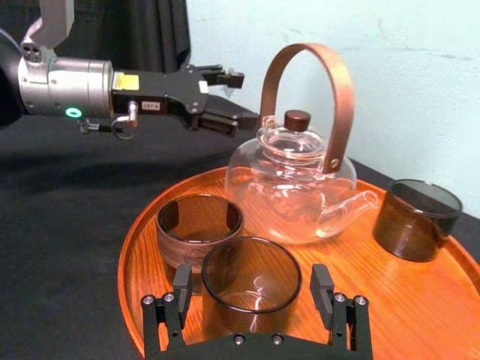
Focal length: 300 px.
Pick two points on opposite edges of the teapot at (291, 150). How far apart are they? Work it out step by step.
True span ≈ 19.0 cm
Edge pixels: (271, 63), (312, 240)
Span in pixels = √((312 - 271)² + (240 - 63)²) = 182 px
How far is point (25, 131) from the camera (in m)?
0.552
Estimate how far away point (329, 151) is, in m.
0.257
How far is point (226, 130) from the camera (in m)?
0.313
